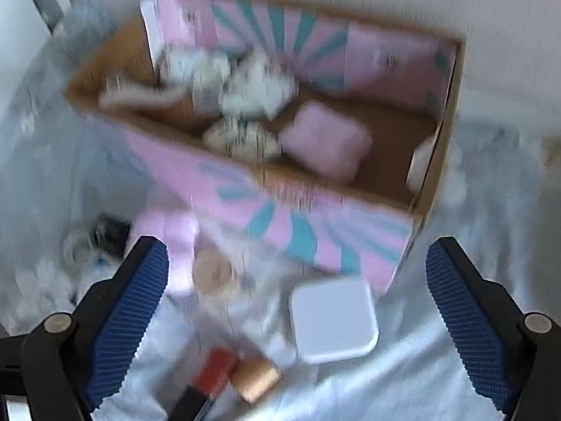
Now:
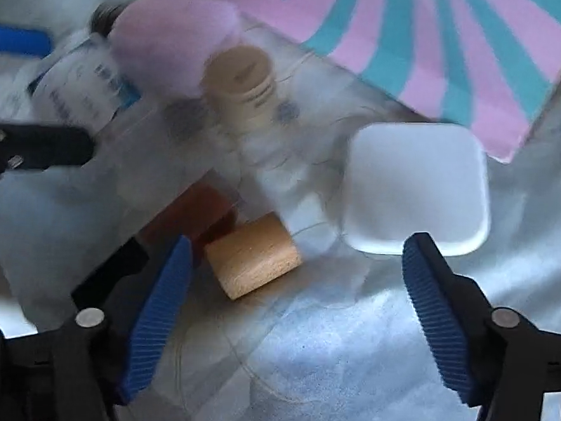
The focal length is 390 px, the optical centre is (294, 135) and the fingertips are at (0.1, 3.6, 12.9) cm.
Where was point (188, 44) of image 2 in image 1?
[175, 259]
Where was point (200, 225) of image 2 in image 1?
[224, 370]
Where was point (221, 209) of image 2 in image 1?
[231, 358]
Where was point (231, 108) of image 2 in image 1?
[215, 294]
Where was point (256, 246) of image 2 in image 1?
[256, 372]
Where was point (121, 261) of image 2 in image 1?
[187, 400]
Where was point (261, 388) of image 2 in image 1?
out of view
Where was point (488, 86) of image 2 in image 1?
[366, 254]
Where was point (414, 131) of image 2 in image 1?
[326, 286]
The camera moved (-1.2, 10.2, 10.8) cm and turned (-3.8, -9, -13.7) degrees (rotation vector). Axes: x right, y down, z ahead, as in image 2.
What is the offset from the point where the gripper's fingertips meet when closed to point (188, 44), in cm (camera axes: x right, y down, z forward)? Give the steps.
Match in image 1: (175, 259)
Lens distortion: too large to triangulate
Estimated depth ≈ 16.9 cm
Right of the camera ≈ -4.8 cm
Down from the camera ≈ -4.1 cm
Offset = (right, down, depth) - fingertips = (-4.8, -4.1, 16.9) - (0.1, 3.6, 12.9) = (-4.9, -7.7, 4.0) cm
Between the fingers? no
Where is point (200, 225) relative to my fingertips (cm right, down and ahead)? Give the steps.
Match in image 1: (224, 370)
Lens distortion: too large to triangulate
Estimated depth ≈ 14.4 cm
Right of the camera ≈ -3.6 cm
Down from the camera ≈ 3.5 cm
Offset = (right, down, depth) - fingertips = (-3.6, 3.5, 14.4) - (0.1, 3.6, 12.9) = (-3.7, -0.1, 1.5) cm
Between the fingers? maybe
